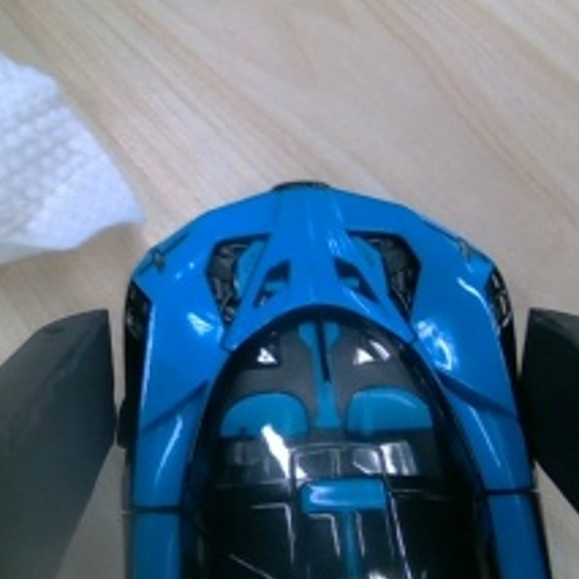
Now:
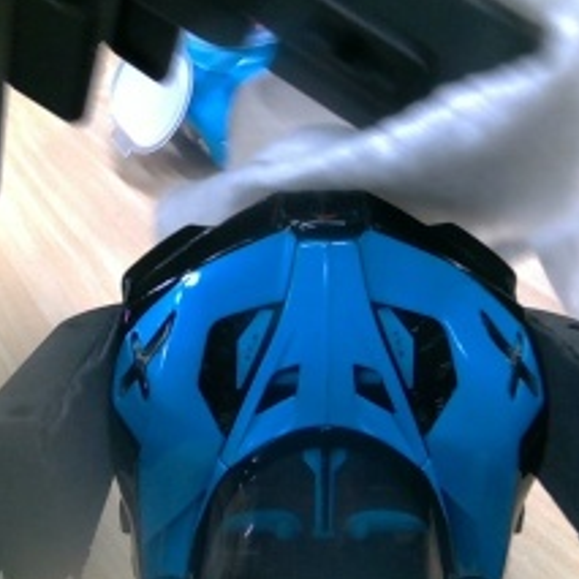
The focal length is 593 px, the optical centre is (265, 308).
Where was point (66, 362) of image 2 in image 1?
on the gripper
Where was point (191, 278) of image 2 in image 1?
moved
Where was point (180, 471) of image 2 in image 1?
moved
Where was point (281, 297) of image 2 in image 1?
moved
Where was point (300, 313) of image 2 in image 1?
moved
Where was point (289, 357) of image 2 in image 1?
moved
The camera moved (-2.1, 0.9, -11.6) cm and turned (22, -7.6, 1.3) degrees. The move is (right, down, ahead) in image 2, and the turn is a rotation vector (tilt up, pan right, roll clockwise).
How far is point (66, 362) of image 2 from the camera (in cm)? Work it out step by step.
Same point in image 1: it moves with the camera, so can't triangulate
Estimated depth ≈ 7.6 cm
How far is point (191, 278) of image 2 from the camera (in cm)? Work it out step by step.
Same point in image 1: it moved, so can't triangulate
Estimated depth ≈ 7.6 cm
